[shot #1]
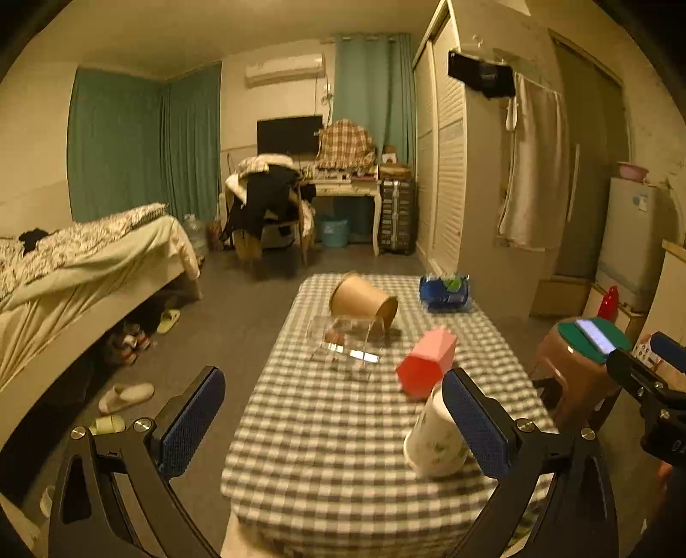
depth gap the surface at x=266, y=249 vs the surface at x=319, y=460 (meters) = 2.41
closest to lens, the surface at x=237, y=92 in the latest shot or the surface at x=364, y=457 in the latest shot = surface at x=364, y=457 in the latest shot
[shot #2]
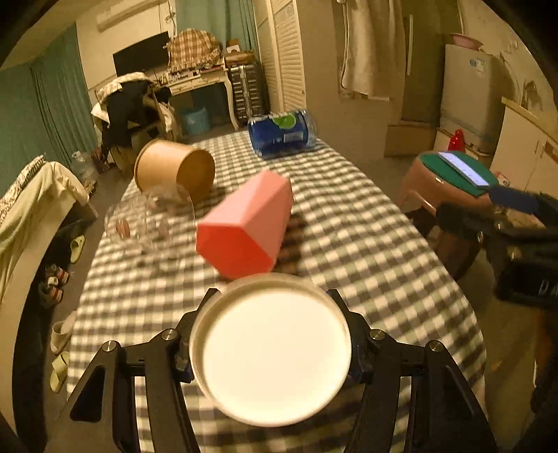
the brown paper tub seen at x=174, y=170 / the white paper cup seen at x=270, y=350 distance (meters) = 0.22
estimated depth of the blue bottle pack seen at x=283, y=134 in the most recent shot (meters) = 0.32
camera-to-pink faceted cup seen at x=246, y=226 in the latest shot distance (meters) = 0.14
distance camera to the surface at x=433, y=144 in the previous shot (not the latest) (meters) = 1.76
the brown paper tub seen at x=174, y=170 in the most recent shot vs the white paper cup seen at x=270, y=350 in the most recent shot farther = brown paper tub
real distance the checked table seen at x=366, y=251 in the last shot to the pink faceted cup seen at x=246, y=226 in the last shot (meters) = 0.11
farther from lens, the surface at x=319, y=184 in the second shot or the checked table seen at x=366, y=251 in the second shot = surface at x=319, y=184 in the second shot
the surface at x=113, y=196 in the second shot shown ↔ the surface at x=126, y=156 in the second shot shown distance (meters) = 0.37
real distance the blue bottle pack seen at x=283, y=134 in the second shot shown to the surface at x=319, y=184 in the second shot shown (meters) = 0.12
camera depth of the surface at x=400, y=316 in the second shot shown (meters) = 0.13
